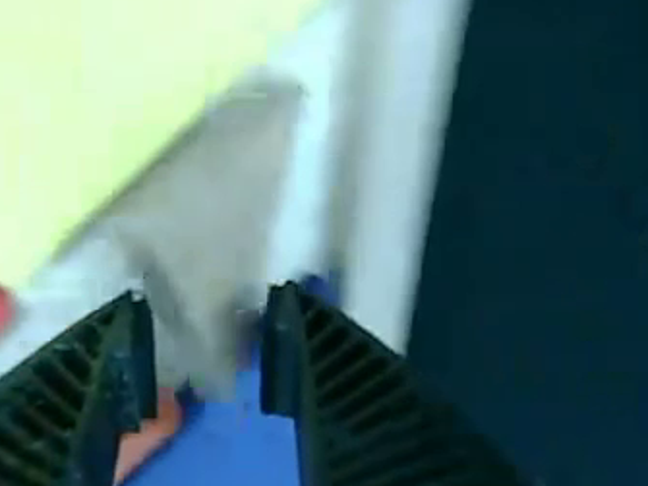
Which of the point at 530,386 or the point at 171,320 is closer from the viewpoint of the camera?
the point at 171,320

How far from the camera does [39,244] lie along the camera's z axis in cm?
13.1

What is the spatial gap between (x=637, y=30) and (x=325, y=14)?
58 mm

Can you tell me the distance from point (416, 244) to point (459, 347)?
0.089 ft

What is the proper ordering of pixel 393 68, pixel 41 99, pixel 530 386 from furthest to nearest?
1. pixel 530 386
2. pixel 393 68
3. pixel 41 99

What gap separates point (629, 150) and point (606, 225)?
15 millimetres

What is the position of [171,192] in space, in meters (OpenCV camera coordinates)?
(-0.024, -0.008, 0.134)

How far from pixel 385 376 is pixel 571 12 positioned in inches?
2.94

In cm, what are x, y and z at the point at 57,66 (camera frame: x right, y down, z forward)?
(-3.7, -2.5, 11.9)

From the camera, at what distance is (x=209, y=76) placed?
12.8cm

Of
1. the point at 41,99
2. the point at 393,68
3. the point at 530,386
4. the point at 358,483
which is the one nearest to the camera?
the point at 358,483

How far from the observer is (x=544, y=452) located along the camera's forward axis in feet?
0.66

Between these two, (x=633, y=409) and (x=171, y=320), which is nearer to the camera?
(x=171, y=320)

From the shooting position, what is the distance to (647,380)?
0.659 ft

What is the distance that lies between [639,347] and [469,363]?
0.04 meters

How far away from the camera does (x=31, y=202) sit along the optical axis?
0.13 meters

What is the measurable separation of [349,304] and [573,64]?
56 mm

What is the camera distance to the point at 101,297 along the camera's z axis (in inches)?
5.48

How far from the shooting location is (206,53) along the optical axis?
12.6 cm

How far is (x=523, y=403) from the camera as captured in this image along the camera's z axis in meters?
0.19

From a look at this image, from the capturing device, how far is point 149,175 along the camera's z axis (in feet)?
0.43

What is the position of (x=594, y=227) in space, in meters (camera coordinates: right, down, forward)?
(0.051, -0.003, 0.174)
